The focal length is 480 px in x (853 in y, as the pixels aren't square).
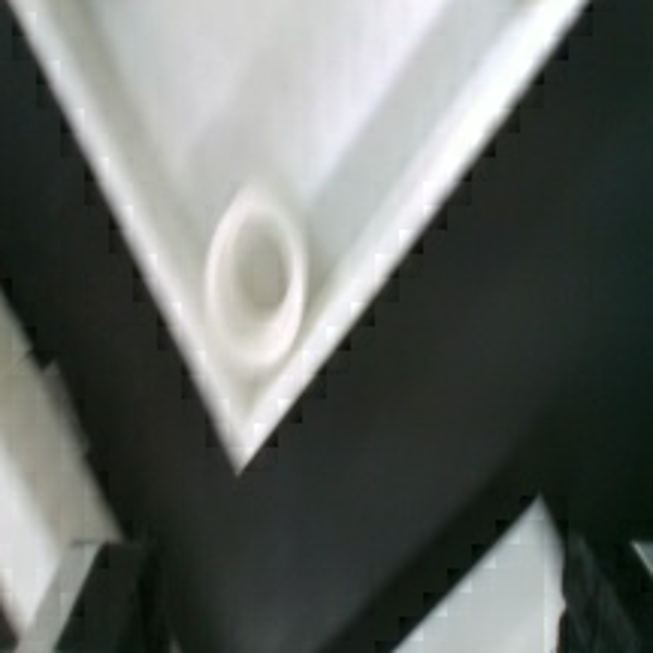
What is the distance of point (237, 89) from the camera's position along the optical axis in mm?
192

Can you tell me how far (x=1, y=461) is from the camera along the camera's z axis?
0.608 feet

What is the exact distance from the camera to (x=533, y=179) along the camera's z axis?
18.8cm

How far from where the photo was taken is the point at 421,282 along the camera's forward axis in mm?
194

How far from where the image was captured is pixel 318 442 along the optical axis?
204mm

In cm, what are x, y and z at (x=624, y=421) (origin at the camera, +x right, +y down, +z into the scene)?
(13.1, 2.3, 20.9)

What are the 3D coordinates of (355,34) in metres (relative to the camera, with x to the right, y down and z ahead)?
(0.011, -0.065, 0.188)

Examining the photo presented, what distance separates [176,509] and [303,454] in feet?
0.195

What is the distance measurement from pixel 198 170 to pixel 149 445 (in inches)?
2.81

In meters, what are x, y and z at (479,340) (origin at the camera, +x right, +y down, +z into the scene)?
(0.063, 0.003, 0.197)

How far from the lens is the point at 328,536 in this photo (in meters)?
0.211

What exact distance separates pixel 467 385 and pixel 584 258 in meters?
0.055

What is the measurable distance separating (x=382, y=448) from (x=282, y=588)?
5.8cm

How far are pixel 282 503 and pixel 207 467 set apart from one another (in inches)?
1.36

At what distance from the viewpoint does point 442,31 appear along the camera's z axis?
0.618 ft

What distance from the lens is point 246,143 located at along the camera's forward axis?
196mm

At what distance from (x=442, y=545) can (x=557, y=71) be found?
0.121m

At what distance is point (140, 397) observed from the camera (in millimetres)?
208
